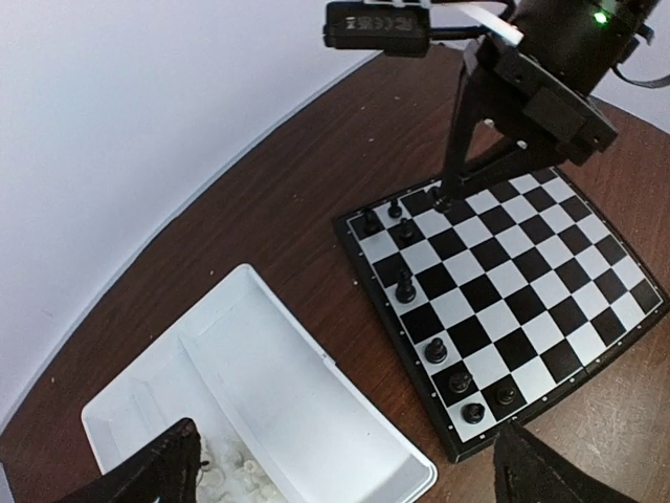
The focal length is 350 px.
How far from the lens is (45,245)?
14.18 inches

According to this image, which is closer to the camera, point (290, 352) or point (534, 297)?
point (534, 297)

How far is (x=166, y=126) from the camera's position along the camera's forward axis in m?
0.43

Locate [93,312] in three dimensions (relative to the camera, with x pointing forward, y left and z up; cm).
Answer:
(42.1, 36.5, -7.5)

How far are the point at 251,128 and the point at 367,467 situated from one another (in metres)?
0.52

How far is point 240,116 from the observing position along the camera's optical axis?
1.693 ft

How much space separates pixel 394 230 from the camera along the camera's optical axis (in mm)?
370

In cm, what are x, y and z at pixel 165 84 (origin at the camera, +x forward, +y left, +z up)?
(39.7, 24.3, 24.1)

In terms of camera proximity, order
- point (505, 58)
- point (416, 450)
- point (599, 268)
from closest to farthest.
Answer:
point (505, 58) < point (416, 450) < point (599, 268)

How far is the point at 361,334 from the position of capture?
1.096ft

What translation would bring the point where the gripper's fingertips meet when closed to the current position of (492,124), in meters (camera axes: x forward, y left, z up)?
(0.065, -0.074, 0.122)

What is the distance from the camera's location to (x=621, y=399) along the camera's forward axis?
0.791 feet

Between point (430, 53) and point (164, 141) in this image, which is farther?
point (430, 53)

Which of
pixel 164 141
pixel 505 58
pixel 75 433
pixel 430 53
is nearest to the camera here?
pixel 505 58

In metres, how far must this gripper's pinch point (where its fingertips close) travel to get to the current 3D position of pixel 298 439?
0.23

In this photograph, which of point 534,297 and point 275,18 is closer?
point 534,297

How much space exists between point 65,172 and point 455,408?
1.688ft

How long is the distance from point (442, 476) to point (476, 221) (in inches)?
9.91

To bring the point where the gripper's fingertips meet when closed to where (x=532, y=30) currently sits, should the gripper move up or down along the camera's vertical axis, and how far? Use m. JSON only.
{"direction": "up", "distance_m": 0.157}

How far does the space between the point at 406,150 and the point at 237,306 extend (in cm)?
29.5

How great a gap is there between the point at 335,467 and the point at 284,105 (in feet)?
1.80

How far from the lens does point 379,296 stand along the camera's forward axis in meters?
0.33

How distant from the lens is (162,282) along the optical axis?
420mm

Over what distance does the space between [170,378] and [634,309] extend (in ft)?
1.61

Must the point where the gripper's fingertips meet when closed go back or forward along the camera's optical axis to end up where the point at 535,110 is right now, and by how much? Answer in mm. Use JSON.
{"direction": "forward", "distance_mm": 29}

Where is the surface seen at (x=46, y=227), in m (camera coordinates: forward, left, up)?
(0.353, 0.397, 0.045)

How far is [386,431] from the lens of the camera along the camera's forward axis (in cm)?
27.9
